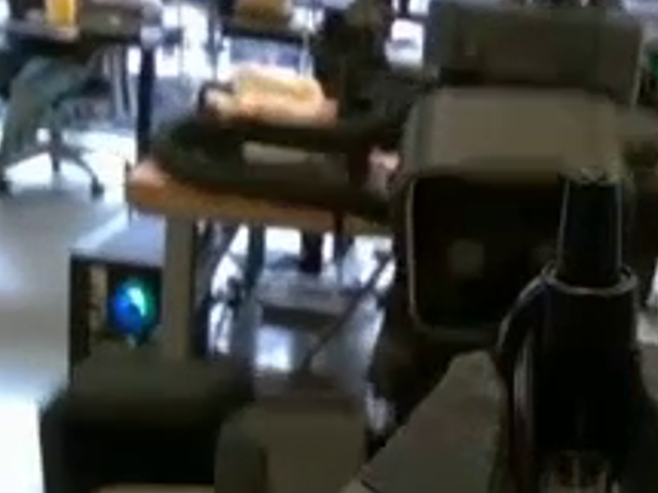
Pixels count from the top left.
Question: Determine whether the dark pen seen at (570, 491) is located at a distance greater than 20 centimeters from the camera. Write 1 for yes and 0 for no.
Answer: 0

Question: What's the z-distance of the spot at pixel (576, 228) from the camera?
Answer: 8.9 centimeters

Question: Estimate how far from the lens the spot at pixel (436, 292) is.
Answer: 20.0 centimeters

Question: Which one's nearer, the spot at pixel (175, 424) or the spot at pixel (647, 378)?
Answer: the spot at pixel (647, 378)

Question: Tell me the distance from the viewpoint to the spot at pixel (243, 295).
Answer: 280.7 centimeters

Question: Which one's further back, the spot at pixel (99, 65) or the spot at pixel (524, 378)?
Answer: the spot at pixel (99, 65)

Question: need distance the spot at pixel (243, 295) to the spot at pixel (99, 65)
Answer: 160.9 centimeters

